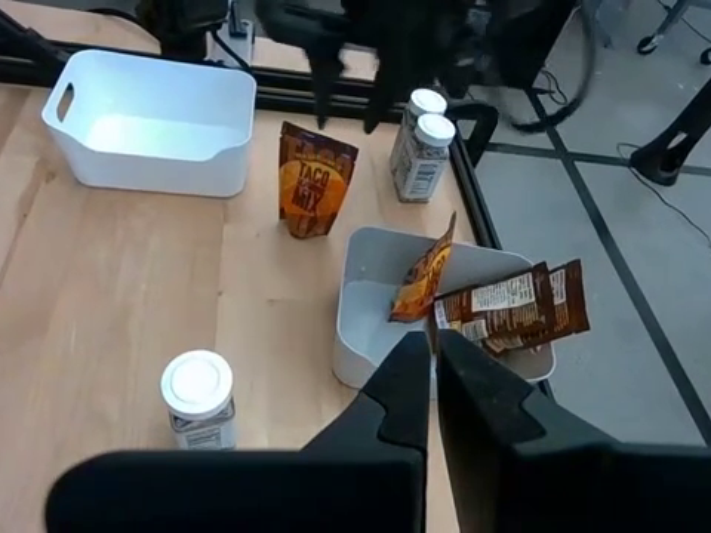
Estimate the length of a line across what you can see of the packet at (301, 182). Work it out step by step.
Actual span ≈ 7.1 cm
Edges: (279, 175), (344, 197)
Span in pixels = √((344 − 279)² + (197 − 175)²) = 69 px
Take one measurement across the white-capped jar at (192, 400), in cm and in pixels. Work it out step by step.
Actual span ≈ 4.0 cm
Edges: (166, 402), (232, 398)
Span in pixels = √((232 − 166)² + (402 − 398)²) = 66 px
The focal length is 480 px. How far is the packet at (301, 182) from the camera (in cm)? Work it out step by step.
Depth = focal length × actual span / span in pixels = 480 × 7.1 / 69 = 49.4 cm
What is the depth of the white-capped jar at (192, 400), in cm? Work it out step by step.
Depth = focal length × actual span / span in pixels = 480 × 4.0 / 66 = 29.1 cm
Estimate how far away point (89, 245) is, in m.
0.471
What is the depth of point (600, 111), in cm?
258.9
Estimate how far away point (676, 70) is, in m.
3.161
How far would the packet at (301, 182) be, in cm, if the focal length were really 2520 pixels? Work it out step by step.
Depth = focal length × actual span / span in pixels = 2520 × 7.1 / 69 = 259.3 cm
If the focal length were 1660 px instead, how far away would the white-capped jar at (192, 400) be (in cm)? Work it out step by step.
Depth = focal length × actual span / span in pixels = 1660 × 4.0 / 66 = 100.6 cm
